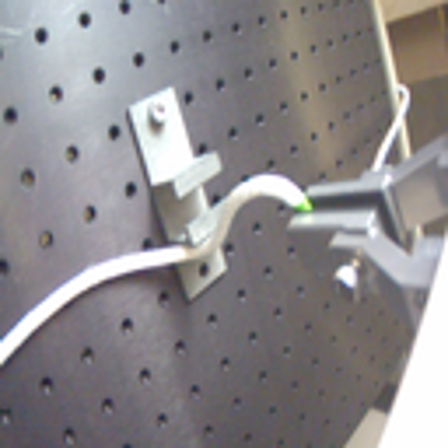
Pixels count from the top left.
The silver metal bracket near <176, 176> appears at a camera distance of 176 millimeters.
